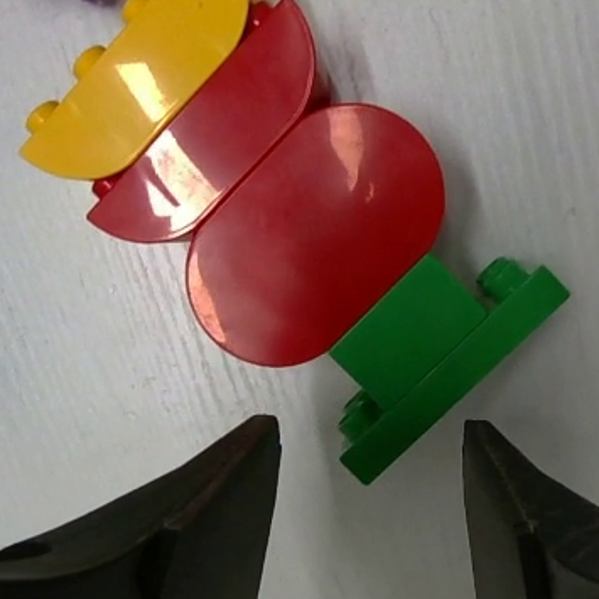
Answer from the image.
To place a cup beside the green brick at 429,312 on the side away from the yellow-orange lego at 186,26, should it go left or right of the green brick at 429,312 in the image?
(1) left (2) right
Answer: (2)
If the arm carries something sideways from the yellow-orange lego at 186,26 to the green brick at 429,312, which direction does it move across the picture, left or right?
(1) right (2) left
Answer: (1)
